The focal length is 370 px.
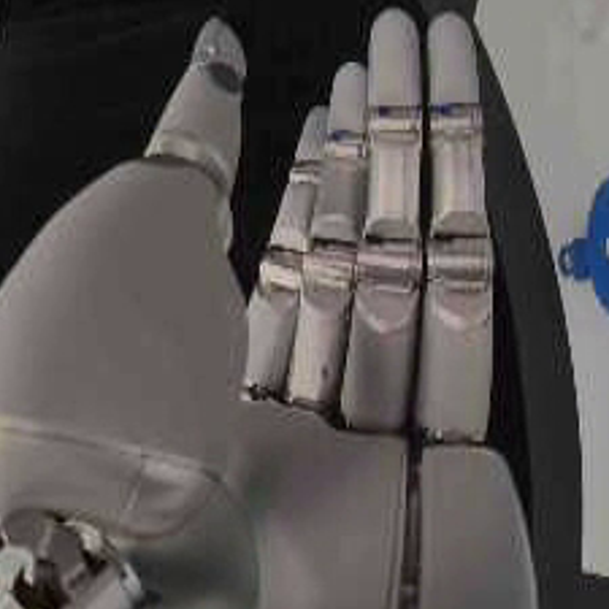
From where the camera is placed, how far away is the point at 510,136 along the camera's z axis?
1.053ft

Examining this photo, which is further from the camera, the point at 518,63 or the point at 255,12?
the point at 255,12

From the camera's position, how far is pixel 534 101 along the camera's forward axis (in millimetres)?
260

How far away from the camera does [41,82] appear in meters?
0.872

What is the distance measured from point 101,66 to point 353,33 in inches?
29.50

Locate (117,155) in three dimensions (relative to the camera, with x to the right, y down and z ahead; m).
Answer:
(-0.450, -0.280, 0.775)

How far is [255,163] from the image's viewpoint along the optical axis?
2.530 feet

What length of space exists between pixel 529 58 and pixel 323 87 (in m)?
0.624

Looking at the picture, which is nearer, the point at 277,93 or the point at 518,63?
the point at 518,63

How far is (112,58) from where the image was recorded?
879 millimetres

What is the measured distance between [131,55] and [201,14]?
237 mm

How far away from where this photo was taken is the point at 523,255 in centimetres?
33.7

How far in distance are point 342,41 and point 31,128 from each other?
937mm

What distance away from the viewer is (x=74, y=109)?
2.731 ft

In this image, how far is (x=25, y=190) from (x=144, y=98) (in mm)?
395

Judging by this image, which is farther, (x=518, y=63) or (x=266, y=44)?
(x=266, y=44)

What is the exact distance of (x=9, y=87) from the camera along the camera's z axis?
2.873ft

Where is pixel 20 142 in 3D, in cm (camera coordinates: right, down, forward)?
(-83.4, -35.2, 81.3)

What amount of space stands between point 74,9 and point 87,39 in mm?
217

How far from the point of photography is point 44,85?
0.867 meters

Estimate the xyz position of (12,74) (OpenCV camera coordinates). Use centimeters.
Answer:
(-102.2, -61.3, 89.3)
